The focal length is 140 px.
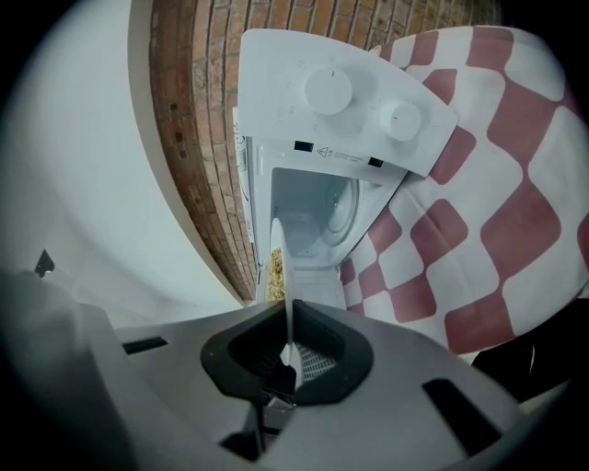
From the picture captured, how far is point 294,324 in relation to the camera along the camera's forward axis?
3.87 inches

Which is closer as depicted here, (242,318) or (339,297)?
(242,318)

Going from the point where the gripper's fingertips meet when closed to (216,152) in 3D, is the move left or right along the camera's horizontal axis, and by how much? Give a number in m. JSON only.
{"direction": "left", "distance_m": 0.296}

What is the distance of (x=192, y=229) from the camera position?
68.3cm

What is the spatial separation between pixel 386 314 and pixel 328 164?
283 mm

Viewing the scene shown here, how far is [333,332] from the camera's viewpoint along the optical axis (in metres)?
0.064

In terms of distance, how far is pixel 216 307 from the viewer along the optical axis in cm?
224.3

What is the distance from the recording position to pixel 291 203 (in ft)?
1.776

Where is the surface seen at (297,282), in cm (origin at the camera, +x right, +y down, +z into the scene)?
(1.0, 13.8, 37.8)

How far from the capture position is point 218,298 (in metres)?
1.676

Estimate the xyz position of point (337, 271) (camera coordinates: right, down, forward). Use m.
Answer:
(0.133, 0.117, 0.410)

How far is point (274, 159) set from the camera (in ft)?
0.537

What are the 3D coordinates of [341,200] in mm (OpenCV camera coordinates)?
(124, -89, 346)

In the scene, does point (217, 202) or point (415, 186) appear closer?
point (415, 186)

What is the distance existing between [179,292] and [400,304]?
236.6cm

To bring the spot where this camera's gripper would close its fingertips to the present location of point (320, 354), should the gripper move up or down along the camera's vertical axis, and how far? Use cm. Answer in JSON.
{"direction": "down", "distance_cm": 2.4}

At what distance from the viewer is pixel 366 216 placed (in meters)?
0.255

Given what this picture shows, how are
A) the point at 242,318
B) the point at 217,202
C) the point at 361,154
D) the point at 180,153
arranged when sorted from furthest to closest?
the point at 217,202
the point at 180,153
the point at 361,154
the point at 242,318

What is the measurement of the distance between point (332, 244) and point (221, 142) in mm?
535

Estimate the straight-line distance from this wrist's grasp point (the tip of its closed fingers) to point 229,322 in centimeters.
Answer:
5.0

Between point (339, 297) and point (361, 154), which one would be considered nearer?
point (361, 154)

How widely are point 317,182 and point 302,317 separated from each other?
445 millimetres

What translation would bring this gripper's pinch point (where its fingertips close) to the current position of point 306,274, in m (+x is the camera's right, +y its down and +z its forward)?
(0.041, 0.066, 0.288)

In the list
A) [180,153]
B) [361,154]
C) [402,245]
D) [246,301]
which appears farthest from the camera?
[246,301]

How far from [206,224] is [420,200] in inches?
36.83

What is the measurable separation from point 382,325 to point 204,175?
28.02 inches

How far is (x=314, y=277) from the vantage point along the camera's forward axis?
39.3 cm
